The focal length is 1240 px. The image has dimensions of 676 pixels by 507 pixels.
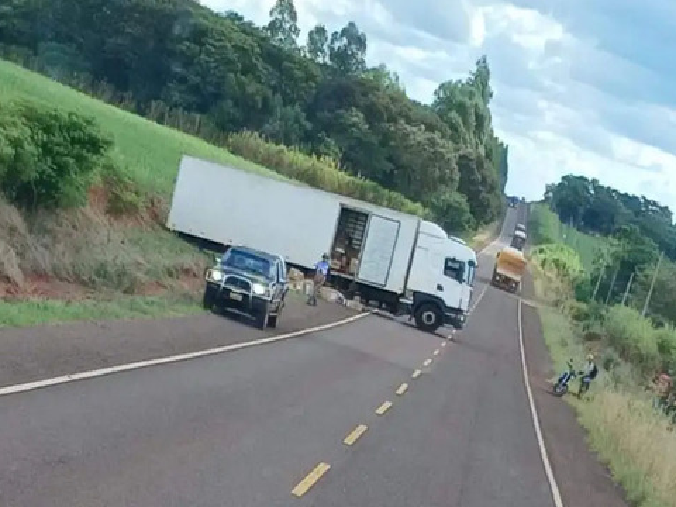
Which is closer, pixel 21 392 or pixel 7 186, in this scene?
pixel 21 392

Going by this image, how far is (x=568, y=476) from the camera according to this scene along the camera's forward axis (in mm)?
19931

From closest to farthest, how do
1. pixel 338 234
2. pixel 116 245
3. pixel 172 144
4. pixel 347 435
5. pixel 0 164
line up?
pixel 347 435 → pixel 0 164 → pixel 116 245 → pixel 338 234 → pixel 172 144

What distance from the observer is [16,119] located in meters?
26.3

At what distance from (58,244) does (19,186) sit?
1538mm

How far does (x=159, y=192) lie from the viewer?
4528 centimetres

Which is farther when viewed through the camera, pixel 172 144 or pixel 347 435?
pixel 172 144

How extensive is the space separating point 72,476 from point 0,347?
6.20 meters

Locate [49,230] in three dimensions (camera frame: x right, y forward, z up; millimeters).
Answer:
(-6521, 27917, 526)

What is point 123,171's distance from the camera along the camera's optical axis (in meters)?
39.3

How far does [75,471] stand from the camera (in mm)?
10313

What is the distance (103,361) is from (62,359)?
3.34 feet

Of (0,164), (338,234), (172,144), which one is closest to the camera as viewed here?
(0,164)

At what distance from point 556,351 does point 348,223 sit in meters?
14.9

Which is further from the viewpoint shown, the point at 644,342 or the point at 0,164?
the point at 644,342

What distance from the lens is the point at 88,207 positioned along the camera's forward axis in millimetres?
32215

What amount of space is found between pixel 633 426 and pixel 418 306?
60.7 ft

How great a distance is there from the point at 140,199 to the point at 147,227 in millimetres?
1123

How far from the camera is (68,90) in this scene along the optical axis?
56.7 m

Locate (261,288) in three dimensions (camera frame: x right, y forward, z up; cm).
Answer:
(-184, 2974, -83)

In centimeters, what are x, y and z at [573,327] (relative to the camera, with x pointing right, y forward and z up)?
(1483, 7841, -465)

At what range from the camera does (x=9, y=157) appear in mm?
25580

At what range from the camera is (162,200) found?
1771 inches
